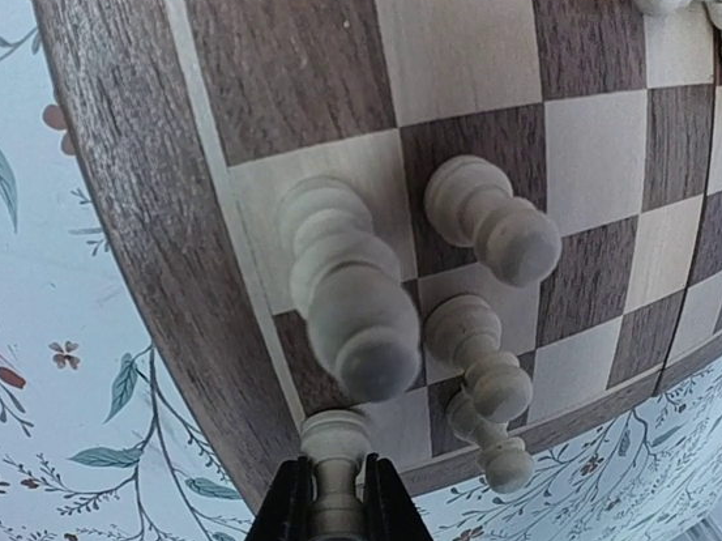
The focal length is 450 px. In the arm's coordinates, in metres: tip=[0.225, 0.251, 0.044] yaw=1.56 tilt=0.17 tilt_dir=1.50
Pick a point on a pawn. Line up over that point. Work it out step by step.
Pawn: at (473, 209)
Going straight down, the gripper lands at: (328, 438)
Gap right in the picture: about 0.022 m
Gap up in the picture: about 0.063 m
Picture right, in the arm's axes = (cos(yaw), sin(yaw)) = (cos(1.56), sin(1.56)) = (0.011, 1.000)
Picture up, in the arm's axes = (-sin(yaw), cos(yaw)) = (-1.000, 0.011)
Move = gap right * picture right + gap up * picture up = 0.022 * (0.011, 1.000) + 0.063 * (-1.000, 0.011) = (-0.063, 0.023) m
Goal = tip + move = (0.225, 0.251) + (-0.063, 0.023) = (0.162, 0.274) m
Length of the move = sqrt((-0.063)^2 + 0.023^2) = 0.067 m
Lined up already (within 0.02 m)? 0.067 >= 0.02, so no
